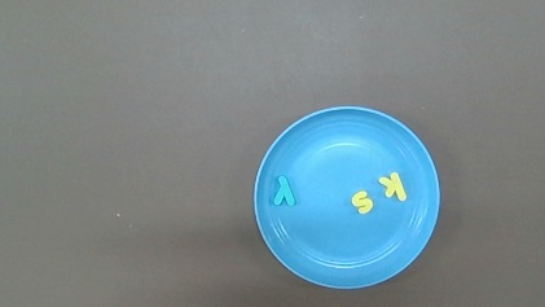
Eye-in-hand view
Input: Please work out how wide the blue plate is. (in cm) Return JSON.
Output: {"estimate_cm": 19.6}
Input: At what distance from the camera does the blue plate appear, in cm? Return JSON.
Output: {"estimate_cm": 55.0}
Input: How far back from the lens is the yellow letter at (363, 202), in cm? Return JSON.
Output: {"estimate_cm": 55.2}
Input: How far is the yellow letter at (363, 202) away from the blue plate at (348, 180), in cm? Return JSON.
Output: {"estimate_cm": 2.9}
